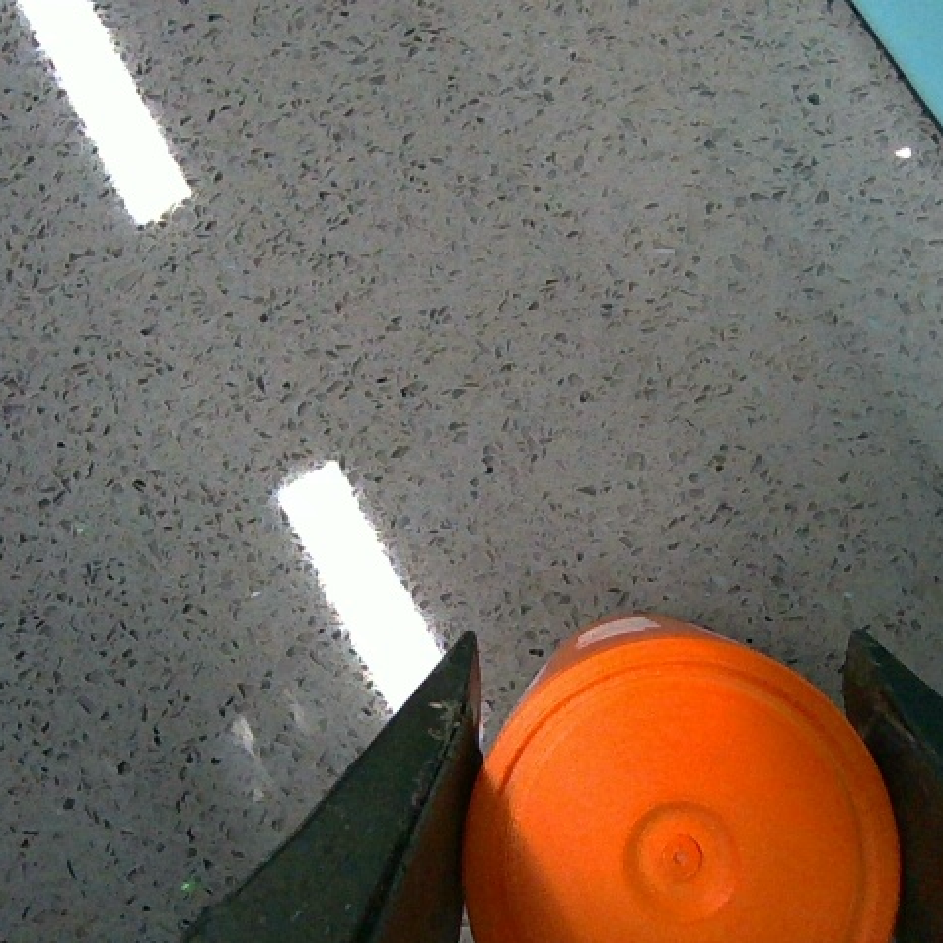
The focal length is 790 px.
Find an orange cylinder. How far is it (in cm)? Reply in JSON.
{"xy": [683, 809], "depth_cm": 7.7}
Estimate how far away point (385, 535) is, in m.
0.168
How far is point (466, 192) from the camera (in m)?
0.181
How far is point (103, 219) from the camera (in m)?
0.183
